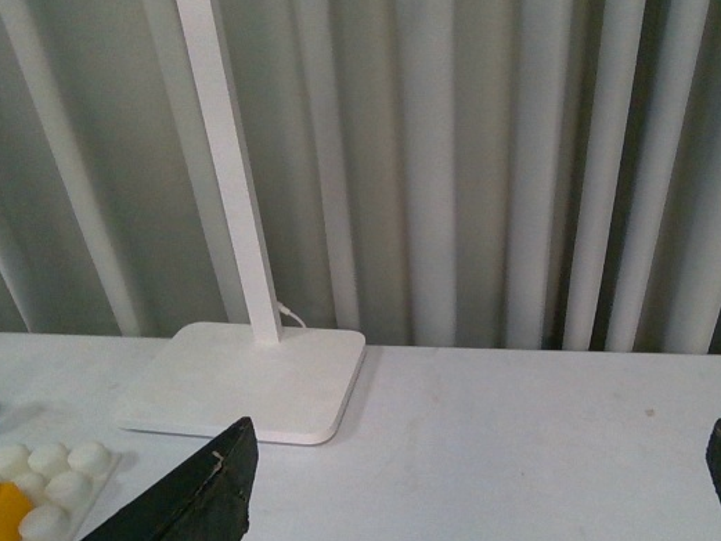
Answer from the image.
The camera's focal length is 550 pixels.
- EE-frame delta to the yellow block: 0.289m to the left, then 0.227m down, then 0.173m forward
